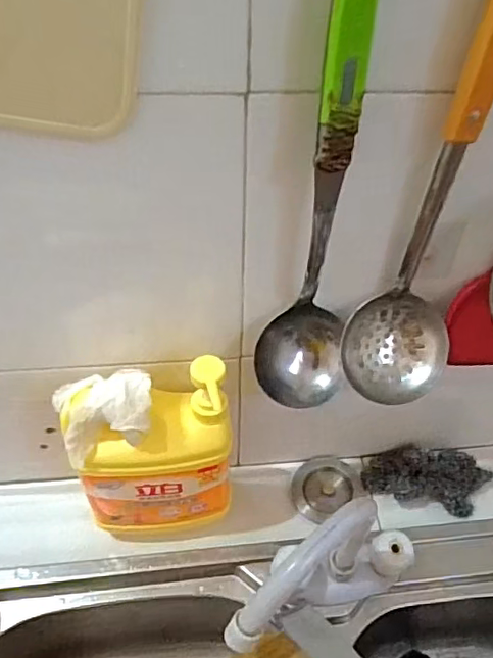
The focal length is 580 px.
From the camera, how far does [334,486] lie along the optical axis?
67.0 centimetres

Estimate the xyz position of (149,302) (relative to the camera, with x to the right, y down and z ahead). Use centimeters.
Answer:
(-8.4, -2.2, 51.6)

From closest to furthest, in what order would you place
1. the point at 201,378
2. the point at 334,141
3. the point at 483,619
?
the point at 334,141 → the point at 201,378 → the point at 483,619

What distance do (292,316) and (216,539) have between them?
27.5 cm

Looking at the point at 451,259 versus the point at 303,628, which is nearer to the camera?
the point at 451,259

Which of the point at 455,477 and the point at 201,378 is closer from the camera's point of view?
the point at 201,378

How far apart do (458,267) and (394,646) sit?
50.9cm

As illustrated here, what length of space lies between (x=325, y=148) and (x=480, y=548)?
0.493 meters

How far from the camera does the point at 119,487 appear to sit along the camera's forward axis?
0.539 metres

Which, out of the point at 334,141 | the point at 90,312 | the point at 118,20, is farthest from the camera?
the point at 90,312

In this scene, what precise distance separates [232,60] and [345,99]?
0.071 metres

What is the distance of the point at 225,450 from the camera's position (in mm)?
522

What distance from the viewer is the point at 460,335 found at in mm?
500

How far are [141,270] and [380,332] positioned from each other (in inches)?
8.48

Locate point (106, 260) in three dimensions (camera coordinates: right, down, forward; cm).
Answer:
(-11.8, -5.7, 50.3)

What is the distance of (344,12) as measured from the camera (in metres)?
0.311

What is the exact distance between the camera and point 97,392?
1.576 feet

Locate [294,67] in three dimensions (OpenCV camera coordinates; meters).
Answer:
(0.029, -0.155, 0.360)

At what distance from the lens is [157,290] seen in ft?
1.675

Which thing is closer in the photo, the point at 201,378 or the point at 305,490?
the point at 201,378

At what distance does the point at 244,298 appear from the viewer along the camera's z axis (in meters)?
0.496

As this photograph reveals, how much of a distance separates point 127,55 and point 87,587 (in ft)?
1.700

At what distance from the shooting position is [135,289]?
1.680 ft
